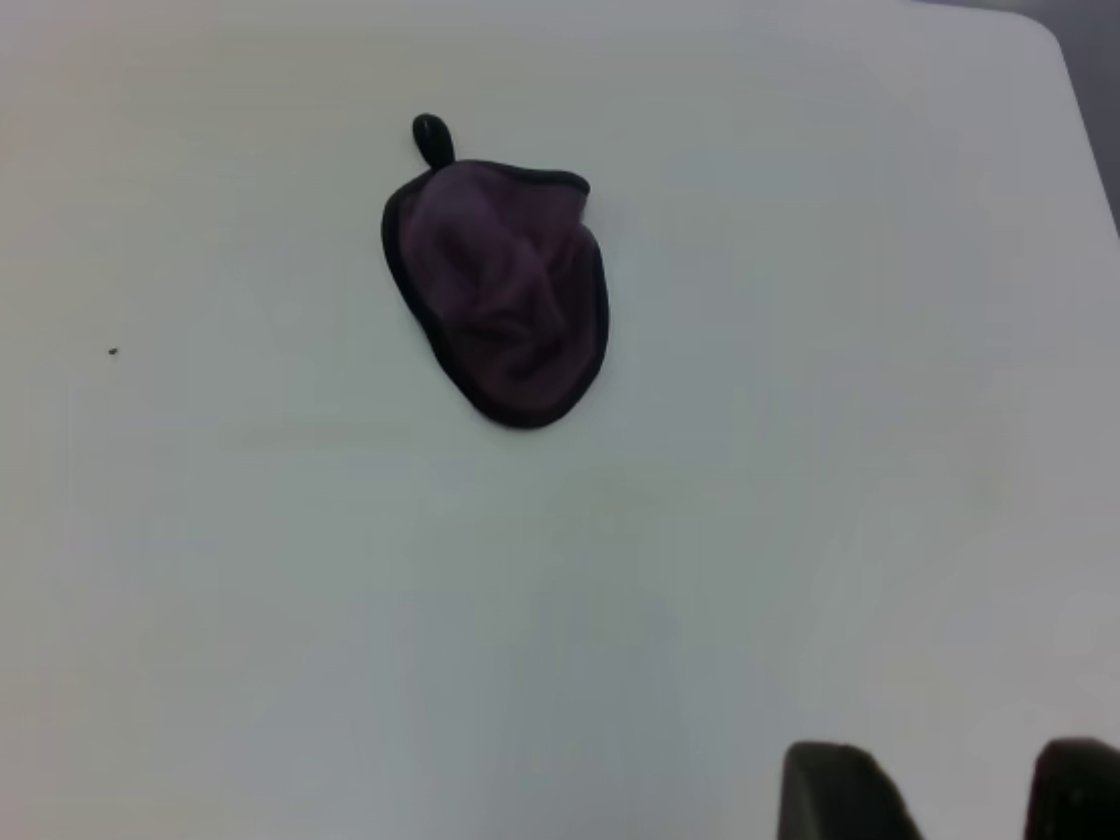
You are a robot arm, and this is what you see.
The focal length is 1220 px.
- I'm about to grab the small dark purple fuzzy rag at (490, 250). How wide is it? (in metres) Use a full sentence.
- The span of the small dark purple fuzzy rag at (490, 250) from edge to edge is 0.125 metres.
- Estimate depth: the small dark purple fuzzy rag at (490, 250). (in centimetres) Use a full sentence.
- Measured from the camera, the small dark purple fuzzy rag at (490, 250) is 59.5 centimetres away.
